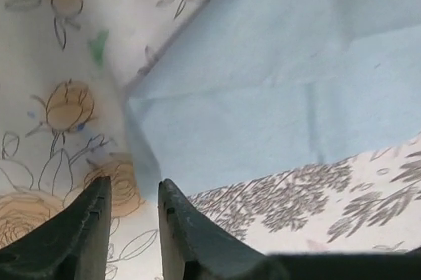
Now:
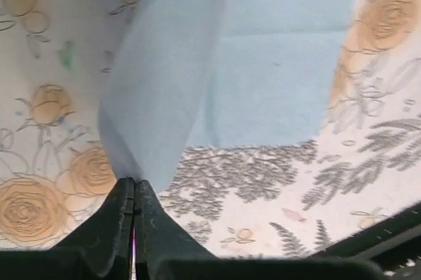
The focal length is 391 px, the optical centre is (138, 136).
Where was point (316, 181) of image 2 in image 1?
[345, 212]
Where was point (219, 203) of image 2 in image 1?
[243, 232]
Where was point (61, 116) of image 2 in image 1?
[81, 121]
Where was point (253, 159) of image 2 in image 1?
[286, 184]
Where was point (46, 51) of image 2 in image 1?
[74, 40]
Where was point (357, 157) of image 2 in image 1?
[388, 187]
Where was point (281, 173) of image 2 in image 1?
[312, 201]
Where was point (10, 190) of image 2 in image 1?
[7, 208]
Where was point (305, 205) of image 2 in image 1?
[330, 237]
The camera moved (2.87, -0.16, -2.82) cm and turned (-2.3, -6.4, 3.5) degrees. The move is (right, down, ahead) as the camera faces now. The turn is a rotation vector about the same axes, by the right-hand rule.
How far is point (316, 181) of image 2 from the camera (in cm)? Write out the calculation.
In image 1: (345, 212)
Lens distortion: small
With the camera's turn undone = (345, 212) rotated by (2.3, 6.4, -3.5) degrees = (407, 186)
Shift in x = 407 - 316 = 91 px
Pixels from centre = 407 - 138 = 269 px
Depth = (focal length · move right - pixels from centre · move ahead) / shift = (391 · 2.87 - 269 · (-2.82)) / 91 = (1122.17 - (-758.58)) / 91 = 1880.75 / 91 = 20.7 cm
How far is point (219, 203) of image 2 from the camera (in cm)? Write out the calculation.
In image 1: (243, 232)
Lens distortion: small
With the camera's turn undone = (243, 232) rotated by (2.3, 6.4, -3.5) degrees = (296, 211)
Shift in x = 296 - 219 = 77 px
Pixels from centre = 296 - 138 = 158 px
Depth = (focal length · move right - pixels from centre · move ahead) / shift = (391 · 2.87 - 158 · (-2.82)) / 77 = (1122.17 - (-445.56)) / 77 = 1567.73 / 77 = 20.4 cm
